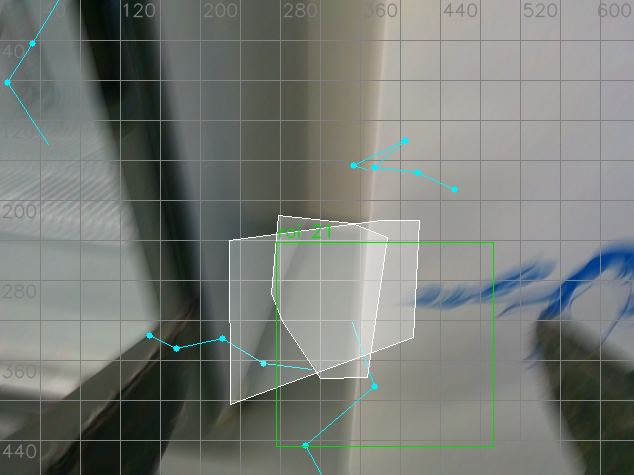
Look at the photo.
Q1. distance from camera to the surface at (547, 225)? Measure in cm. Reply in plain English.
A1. The image puts the surface at (547, 225) at a depth of 26.6 cm.

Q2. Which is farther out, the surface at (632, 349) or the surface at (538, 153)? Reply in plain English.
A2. Out of the surface at (632, 349) and the surface at (538, 153), the one further from the camera is the surface at (632, 349).

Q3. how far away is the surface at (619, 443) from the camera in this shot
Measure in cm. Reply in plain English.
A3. From the viewpoint of this photo, the surface at (619, 443) is 7.3 cm away.

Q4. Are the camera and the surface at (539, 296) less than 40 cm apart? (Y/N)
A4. Y

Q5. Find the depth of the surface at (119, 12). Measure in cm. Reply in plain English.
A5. Along the camera's viewing axis, the surface at (119, 12) is 29.0 cm out.

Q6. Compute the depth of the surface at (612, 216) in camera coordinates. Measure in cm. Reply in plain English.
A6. The distance from the camera to the surface at (612, 216) is 25.6 cm.

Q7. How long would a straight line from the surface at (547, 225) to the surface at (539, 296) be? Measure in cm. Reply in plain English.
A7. Taking depth into account, the surface at (547, 225) and the surface at (539, 296) are 5.8 cm apart.

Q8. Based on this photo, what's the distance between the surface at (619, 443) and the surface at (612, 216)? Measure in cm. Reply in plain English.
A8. As the crow flies, the surface at (619, 443) to the surface at (612, 216) is 22.9 cm.

